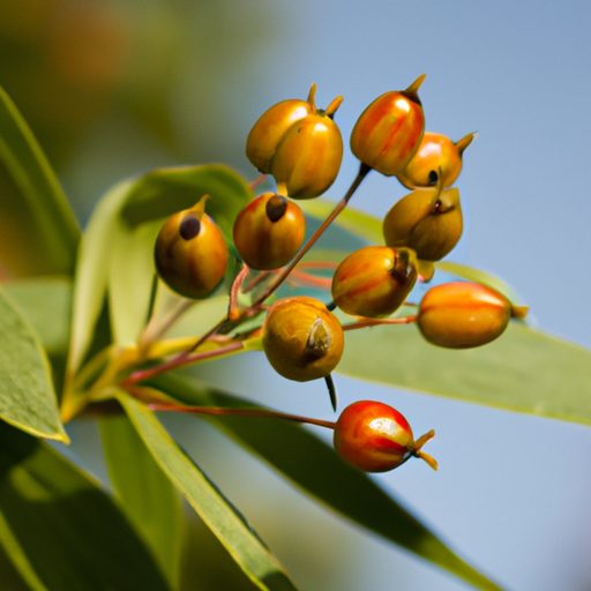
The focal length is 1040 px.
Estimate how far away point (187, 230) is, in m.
0.115
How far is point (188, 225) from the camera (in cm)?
11.5
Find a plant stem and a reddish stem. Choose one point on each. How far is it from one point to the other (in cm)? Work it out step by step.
Plant stem: at (316, 233), depth ≈ 11.9 cm
Reddish stem: at (179, 363), depth ≈ 13.2 cm
Difference across the image ≈ 2.3 cm
Depth difference = 13.2 − 11.9 = 1.3 cm
Total distance = √(difference across the image² + depth difference²) = √(2.3² + 1.3²) = 2.6 cm
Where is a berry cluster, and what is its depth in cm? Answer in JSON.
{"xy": [352, 279], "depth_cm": 11.4}
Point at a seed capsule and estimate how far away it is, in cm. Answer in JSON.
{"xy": [298, 146], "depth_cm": 11.5}
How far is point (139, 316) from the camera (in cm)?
16.0
